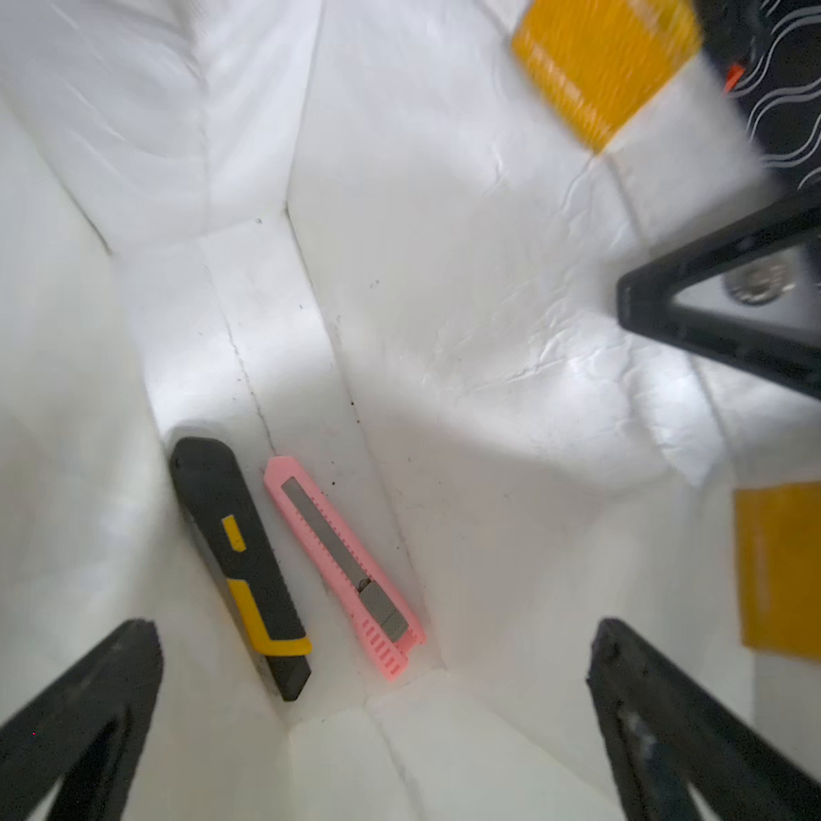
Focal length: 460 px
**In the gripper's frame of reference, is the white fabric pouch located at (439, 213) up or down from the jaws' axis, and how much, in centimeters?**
The TCP, moving up or down in the gripper's frame to center on the white fabric pouch located at (439, 213), needs to go 6.4 cm up.

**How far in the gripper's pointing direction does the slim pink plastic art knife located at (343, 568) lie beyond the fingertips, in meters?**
Roughly 0.145 m ahead of the tips.

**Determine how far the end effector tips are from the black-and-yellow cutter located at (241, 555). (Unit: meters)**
Around 0.188 m, I'd say.

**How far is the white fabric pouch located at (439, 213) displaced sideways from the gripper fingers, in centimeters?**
2.6 cm right to line up with the white fabric pouch located at (439, 213).

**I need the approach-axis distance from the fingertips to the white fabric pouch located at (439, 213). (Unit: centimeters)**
Roughly 14.1 cm ahead of the tips.

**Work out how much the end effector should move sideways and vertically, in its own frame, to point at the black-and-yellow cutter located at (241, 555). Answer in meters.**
Aligning the claw with the black-and-yellow cutter located at (241, 555) in gripper coordinates takes 0.078 m left and 0.108 m down.

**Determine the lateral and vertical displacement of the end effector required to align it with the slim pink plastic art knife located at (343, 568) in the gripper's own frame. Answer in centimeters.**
The in-plane displacement from the gripper axis to the slim pink plastic art knife located at (343, 568) amounts to 2.1 cm left and 13.1 cm down.

